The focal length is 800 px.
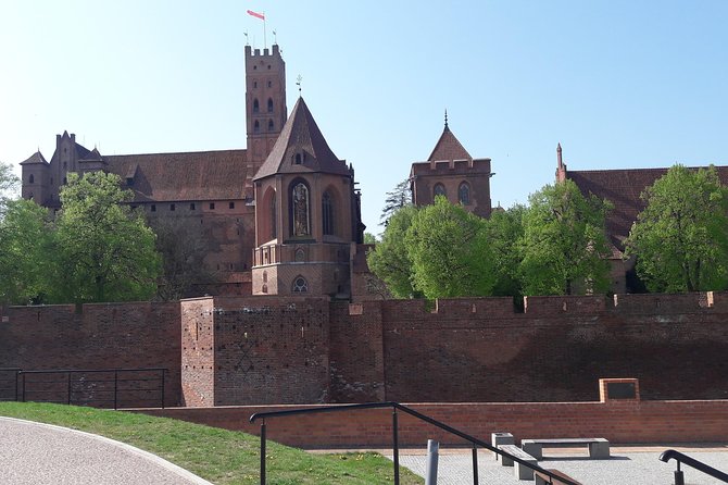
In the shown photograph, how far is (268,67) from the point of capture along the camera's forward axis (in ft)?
237

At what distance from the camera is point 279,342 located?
75.9ft

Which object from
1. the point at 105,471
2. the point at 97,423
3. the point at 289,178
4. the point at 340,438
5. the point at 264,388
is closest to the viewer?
the point at 105,471

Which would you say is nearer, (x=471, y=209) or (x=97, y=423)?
(x=97, y=423)

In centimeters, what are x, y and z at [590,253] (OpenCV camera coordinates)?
(1003, 50, 3538)

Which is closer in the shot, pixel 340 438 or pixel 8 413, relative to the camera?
pixel 8 413

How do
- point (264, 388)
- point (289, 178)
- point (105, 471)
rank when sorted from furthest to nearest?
point (289, 178) > point (264, 388) > point (105, 471)

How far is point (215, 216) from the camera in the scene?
63156mm

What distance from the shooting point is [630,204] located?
46.0 m

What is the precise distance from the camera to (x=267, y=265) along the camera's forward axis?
47.8 metres

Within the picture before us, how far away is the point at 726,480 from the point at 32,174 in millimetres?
65362

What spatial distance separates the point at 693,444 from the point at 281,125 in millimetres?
55986

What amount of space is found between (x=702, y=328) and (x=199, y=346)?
50.8ft

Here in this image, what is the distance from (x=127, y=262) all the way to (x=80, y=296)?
2.55 meters

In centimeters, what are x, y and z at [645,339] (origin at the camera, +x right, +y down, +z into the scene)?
(885, 305, 2508)

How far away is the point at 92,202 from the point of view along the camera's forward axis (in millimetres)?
37500

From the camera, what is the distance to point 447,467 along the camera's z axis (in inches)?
592

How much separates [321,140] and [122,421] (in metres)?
35.6

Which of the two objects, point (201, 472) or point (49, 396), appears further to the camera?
point (49, 396)

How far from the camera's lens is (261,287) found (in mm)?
48719

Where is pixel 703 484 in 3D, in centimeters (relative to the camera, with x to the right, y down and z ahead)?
(561, 399, 1320)

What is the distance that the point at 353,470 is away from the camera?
485 inches

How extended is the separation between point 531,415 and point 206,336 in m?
9.80
